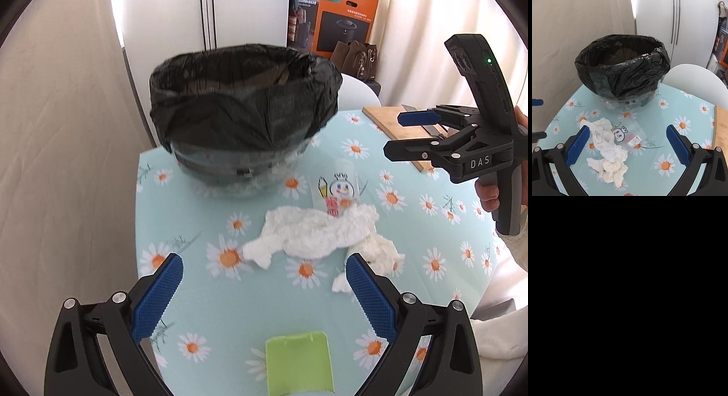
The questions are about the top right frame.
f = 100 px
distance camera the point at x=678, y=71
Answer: 385 mm
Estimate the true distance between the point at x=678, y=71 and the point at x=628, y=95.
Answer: 327 mm
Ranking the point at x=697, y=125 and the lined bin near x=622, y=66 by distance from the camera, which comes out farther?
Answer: the point at x=697, y=125
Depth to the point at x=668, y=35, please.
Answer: 885 mm
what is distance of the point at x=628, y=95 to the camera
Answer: 177 mm
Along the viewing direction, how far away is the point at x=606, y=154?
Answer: 191 mm
